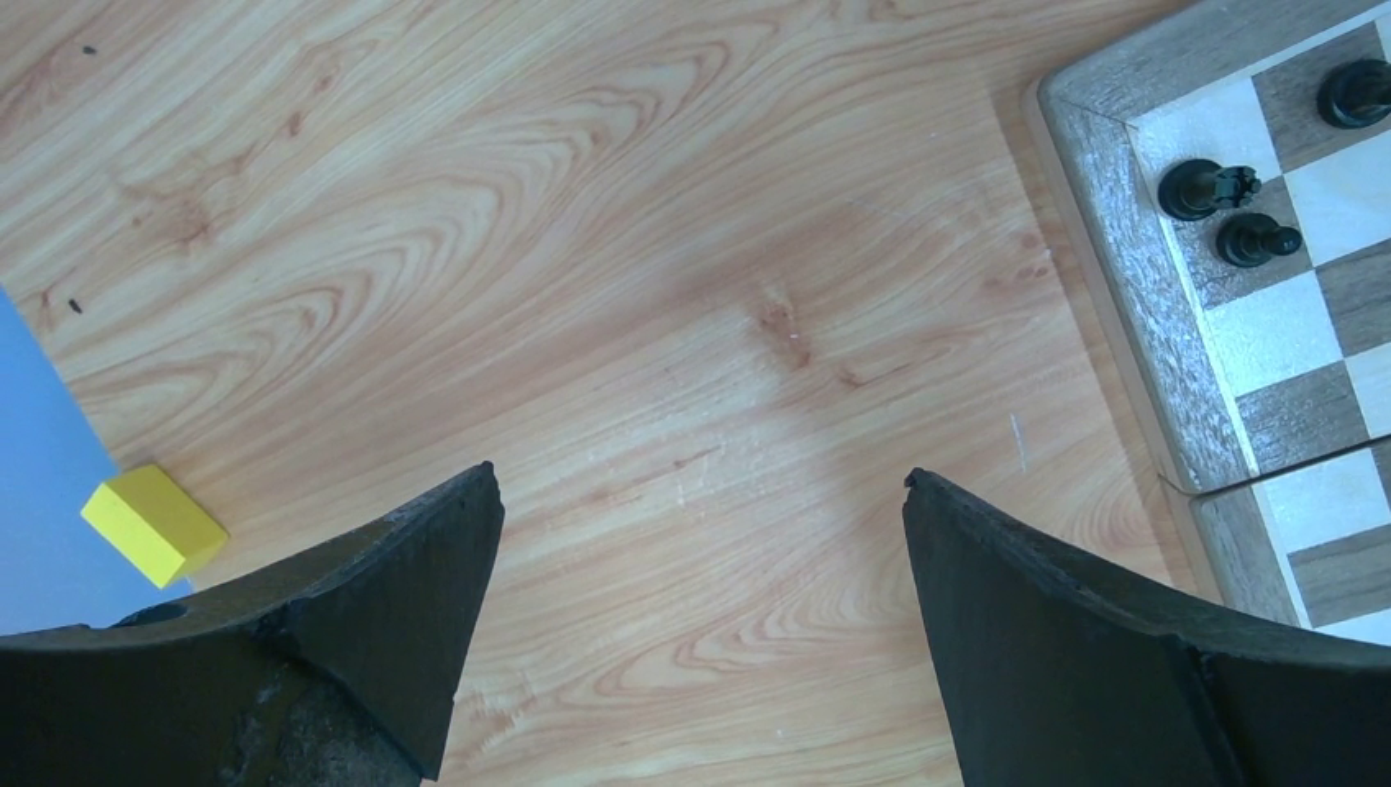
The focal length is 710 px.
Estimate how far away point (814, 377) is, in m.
0.27
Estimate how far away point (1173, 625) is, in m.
0.07
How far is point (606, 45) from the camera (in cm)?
25.1
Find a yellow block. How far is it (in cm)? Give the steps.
Pixel: (146, 517)
Edge pixels: (109, 480), (199, 566)
Span in the image = √((199 - 109)² + (566 - 480)²) = 124 px
Real span ≈ 5.4 cm
Distance from the camera = focal length · real span / span in the image = 710 · 5.4 / 124 = 30.9 cm
